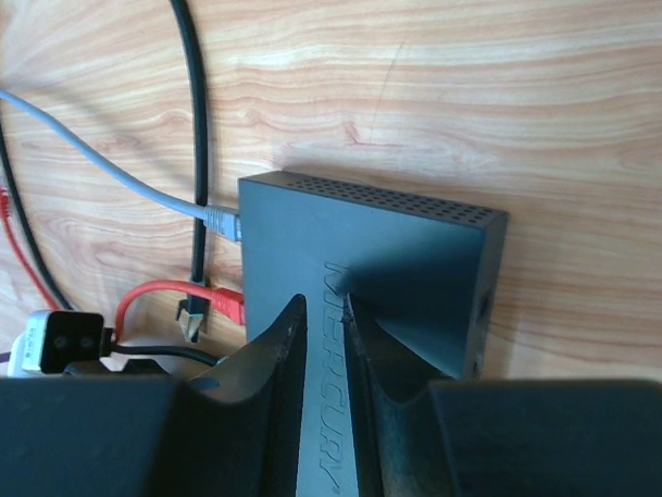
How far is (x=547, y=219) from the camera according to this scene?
0.419 ft

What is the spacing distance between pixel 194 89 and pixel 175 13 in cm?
3.5

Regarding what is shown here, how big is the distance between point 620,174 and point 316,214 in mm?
91

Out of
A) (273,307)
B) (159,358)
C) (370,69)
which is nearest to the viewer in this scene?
(370,69)

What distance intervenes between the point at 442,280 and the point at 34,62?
34.1 cm

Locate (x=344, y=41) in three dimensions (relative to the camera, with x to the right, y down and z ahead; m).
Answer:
(0.005, -0.075, 0.152)

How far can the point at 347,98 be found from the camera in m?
0.158

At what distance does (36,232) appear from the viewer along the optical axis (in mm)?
396

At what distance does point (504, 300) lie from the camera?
0.143 metres

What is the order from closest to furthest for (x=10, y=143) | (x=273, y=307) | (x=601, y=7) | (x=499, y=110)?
(x=601, y=7)
(x=499, y=110)
(x=273, y=307)
(x=10, y=143)

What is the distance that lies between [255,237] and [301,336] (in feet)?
0.215

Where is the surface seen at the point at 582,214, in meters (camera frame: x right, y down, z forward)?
(0.073, -0.010, 0.122)

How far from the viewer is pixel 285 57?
0.169 metres

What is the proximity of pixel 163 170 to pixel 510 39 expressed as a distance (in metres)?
0.192

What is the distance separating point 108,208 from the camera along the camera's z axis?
11.67 inches

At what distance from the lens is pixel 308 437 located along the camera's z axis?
0.186 metres

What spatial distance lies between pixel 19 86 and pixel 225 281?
25.9cm

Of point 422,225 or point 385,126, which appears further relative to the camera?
point 385,126

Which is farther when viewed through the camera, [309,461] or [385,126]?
[309,461]

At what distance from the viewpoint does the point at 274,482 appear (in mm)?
68

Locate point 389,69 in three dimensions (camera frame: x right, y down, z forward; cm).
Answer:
(2.0, -6.2, 14.5)

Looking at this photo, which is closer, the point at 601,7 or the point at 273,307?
the point at 601,7

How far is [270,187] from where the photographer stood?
0.520 feet
